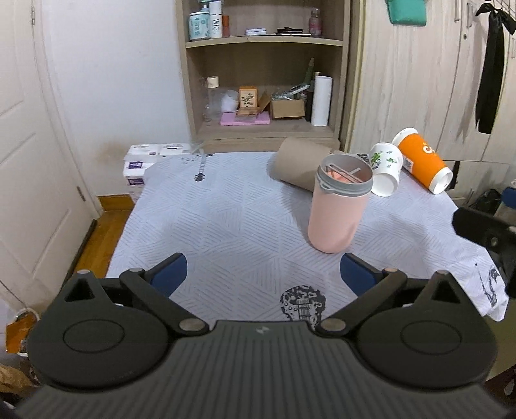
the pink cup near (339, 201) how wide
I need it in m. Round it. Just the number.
0.06
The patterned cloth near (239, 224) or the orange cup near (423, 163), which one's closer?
patterned cloth
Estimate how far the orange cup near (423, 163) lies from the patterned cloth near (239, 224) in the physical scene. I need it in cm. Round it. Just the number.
37
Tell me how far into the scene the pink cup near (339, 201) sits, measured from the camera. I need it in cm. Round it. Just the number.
23
